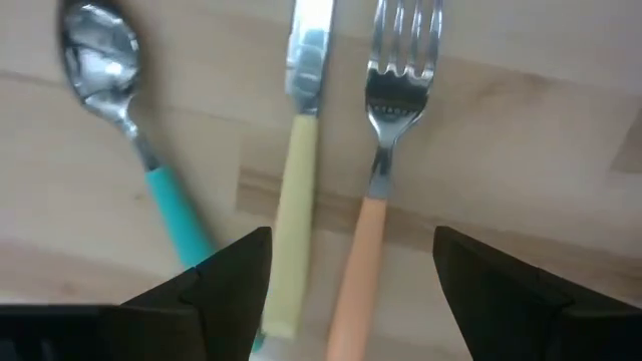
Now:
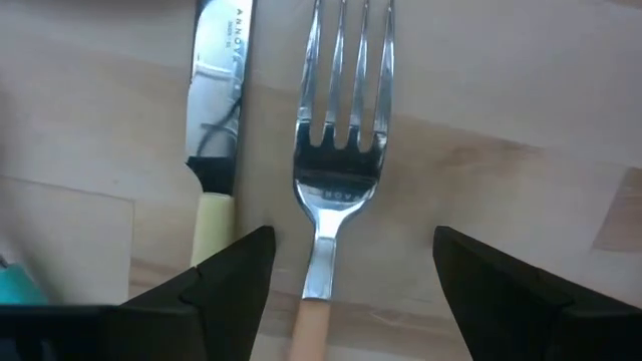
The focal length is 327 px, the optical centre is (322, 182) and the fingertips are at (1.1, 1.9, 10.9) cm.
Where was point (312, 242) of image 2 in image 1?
[376, 152]
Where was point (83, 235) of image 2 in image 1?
[208, 149]
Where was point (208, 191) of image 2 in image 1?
[299, 113]
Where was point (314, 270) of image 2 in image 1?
[375, 175]
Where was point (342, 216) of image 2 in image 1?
[398, 133]
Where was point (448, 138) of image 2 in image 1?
[485, 74]
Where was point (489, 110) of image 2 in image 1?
[517, 51]
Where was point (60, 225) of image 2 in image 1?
[193, 140]
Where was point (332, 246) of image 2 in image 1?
[390, 156]
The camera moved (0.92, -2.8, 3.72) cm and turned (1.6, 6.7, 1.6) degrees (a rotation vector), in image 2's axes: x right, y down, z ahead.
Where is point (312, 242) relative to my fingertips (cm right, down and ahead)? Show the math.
Same point in image 1: (376, 152)
Lens distortion: small
With the camera's turn undone = (376, 152) rotated by (-1.6, -6.7, -1.6) degrees = (337, 161)
Parallax in y = 161 - 242 = -81 px
Pixels from centre = 161 - 182 = -21 px
Depth = (focal length · move down - pixels from centre · move ahead) / parallax = (327 · (-2.8) - (-21) · 3.72) / (-81) = (-915.6 - (-78.12)) / (-81) = -837.48 / (-81) = 10.3 cm
Right of the camera = (x - centre x) · depth / focal length = (312 - 322) · 10.3 / 327 = -0.3 cm
Down from the camera = (y - centre y) · depth / focal length = (242 - 182) · 10.3 / 327 = 1.9 cm
From the fingertips = (right, down, depth) - fingertips = (-0.3, 1.9, 10.3) - (1.1, 1.9, 10.9) = (-1.4, 0.0, -0.6) cm
Would the fingertips close on that exact spot? yes
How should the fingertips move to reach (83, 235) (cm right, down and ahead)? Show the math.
Same point in image 1: (208, 149)
Lens distortion: small
With the camera's turn undone = (208, 149) rotated by (-1.6, -6.7, -1.6) degrees = (163, 161)
Parallax in x = 163 - 83 = 80 px
Pixels from centre = 163 - 322 = -159 px
Depth = (focal length · move right - pixels from centre · move ahead) / parallax = (327 · 0.92 - (-159) · 3.72) / 80 = (300.84 - (-591.48)) / 80 = 892.32 / 80 = 11.2 cm
Right of the camera = (x - centre x) · depth / focal length = (83 - 322) · 11.2 / 327 = -8.2 cm
Down from the camera = (y - centre y) · depth / focal length = (235 - 182) · 11.2 / 327 = 1.8 cm
From the fingertips = (right, down, depth) - fingertips = (-8.2, 1.8, 11.2) - (1.1, 1.9, 10.9) = (-9.3, -0.1, 0.3) cm
Would the fingertips close on that exact spot? no
